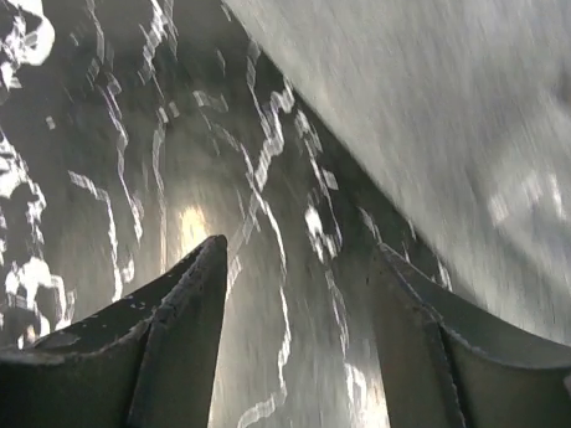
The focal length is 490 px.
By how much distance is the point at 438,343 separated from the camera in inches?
3.05

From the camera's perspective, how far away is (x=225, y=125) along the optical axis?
207 millimetres

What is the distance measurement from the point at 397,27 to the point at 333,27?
0.084 feet

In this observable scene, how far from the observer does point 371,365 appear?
0.693 feet

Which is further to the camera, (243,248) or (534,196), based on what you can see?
(243,248)

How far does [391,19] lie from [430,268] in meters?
0.102

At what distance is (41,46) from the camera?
0.216 meters

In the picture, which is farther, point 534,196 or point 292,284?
point 292,284

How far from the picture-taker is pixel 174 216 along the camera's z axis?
0.216 metres

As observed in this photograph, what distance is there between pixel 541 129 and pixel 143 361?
0.172m

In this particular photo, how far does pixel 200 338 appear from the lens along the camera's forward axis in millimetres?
115

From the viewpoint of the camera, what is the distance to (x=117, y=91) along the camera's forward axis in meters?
0.213

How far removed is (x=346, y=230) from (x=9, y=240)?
6.25 inches

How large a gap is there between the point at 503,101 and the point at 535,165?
28 millimetres

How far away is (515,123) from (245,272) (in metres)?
0.127

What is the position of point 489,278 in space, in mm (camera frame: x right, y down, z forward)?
(81, 26, 193)

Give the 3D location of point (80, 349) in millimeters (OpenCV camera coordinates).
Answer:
(-30, 20, 73)

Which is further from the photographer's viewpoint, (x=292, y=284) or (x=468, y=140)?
(x=292, y=284)

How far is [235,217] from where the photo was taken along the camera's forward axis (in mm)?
211

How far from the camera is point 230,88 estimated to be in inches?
8.03

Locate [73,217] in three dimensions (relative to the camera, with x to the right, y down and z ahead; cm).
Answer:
(-9.7, 0.2, 22.5)
